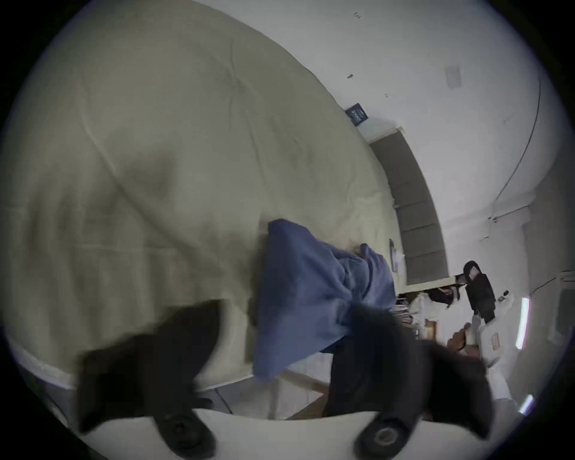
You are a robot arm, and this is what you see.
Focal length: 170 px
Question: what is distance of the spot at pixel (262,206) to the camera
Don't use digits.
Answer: nineteen centimetres

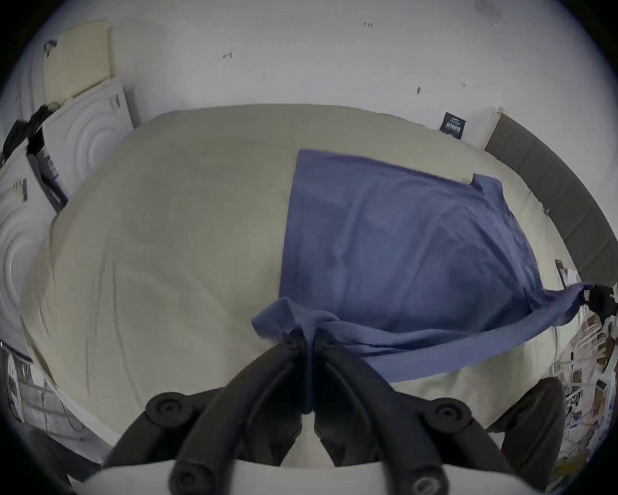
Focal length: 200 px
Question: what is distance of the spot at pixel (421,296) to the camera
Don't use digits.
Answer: twenty-one centimetres

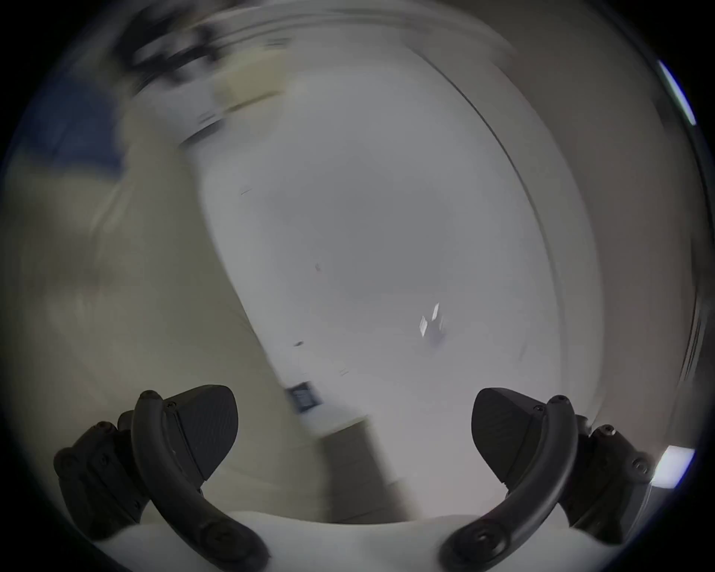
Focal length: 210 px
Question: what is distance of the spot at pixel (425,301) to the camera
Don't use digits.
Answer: one hundred thirty-one centimetres

